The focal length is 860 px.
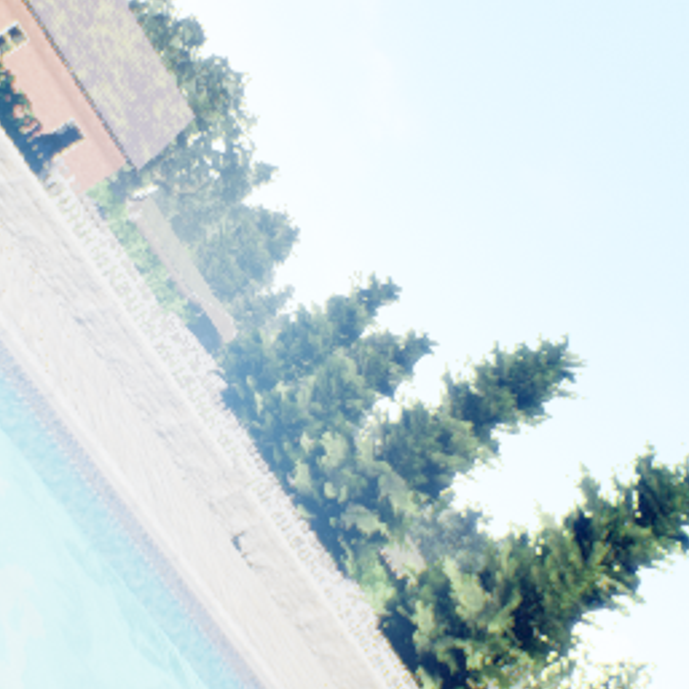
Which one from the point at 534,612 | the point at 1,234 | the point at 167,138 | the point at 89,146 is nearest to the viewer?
the point at 1,234

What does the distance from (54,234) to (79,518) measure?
549cm

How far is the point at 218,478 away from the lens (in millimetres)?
15319

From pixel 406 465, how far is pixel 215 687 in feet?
80.3

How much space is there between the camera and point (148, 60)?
4343cm

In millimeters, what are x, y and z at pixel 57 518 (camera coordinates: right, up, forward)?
(-3258, -1960, 9328)

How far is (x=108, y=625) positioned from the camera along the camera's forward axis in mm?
9940

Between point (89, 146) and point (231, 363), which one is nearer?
point (89, 146)

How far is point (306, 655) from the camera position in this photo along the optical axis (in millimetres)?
16186

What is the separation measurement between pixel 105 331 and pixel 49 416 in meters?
5.08

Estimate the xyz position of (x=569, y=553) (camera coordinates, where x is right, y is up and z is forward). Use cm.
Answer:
(615, -591, 2603)

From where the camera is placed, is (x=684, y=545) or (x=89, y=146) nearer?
(x=684, y=545)

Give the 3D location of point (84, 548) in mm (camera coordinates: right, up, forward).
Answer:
(-3010, -2328, 9541)

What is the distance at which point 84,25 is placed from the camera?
39.6 metres

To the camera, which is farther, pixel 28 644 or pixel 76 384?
pixel 76 384

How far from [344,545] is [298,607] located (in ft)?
55.7

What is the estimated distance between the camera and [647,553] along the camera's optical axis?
26442 mm

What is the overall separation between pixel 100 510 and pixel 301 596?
8.03 metres

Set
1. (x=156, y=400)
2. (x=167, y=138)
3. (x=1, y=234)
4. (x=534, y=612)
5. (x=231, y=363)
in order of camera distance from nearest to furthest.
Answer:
(x=1, y=234) → (x=156, y=400) → (x=534, y=612) → (x=167, y=138) → (x=231, y=363)

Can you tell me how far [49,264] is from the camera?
43.3ft

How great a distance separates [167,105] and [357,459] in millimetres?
21983

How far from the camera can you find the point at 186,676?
10.5 metres

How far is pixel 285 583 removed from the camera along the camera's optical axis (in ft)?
54.1
